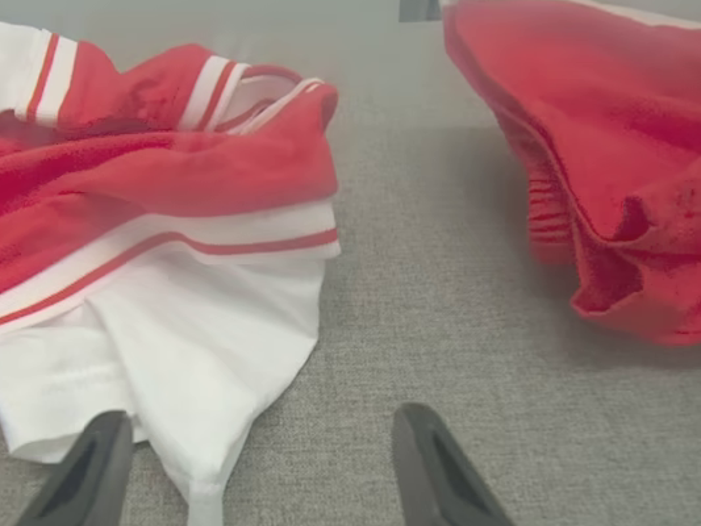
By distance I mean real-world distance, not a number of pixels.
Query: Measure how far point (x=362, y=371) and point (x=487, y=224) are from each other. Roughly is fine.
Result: about 9 cm
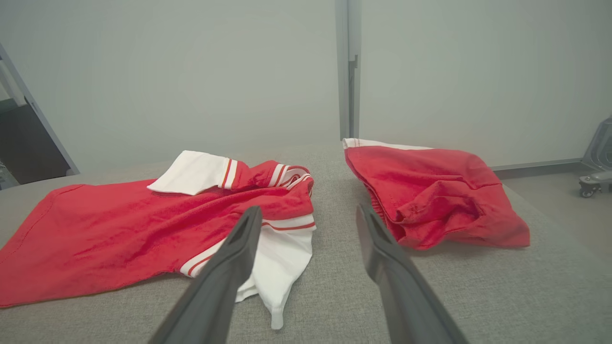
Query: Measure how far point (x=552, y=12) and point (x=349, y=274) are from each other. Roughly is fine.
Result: about 100 cm
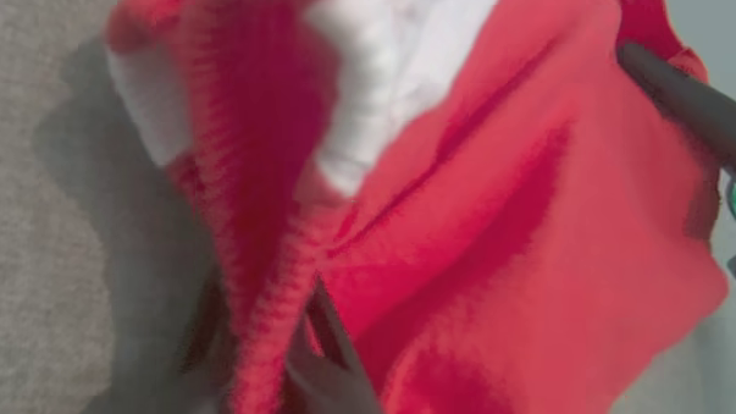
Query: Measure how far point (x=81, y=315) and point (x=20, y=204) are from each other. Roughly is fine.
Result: about 2 cm
